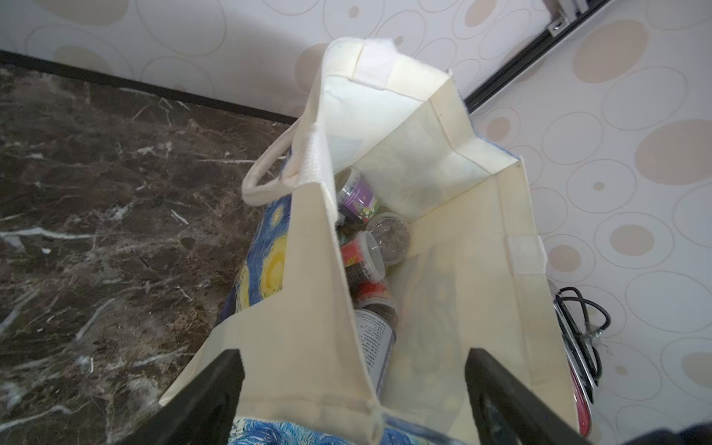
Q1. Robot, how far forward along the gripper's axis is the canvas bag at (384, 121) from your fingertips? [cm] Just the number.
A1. 23.5

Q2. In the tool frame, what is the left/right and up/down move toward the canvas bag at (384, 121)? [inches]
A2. right 1.4, up 2.2

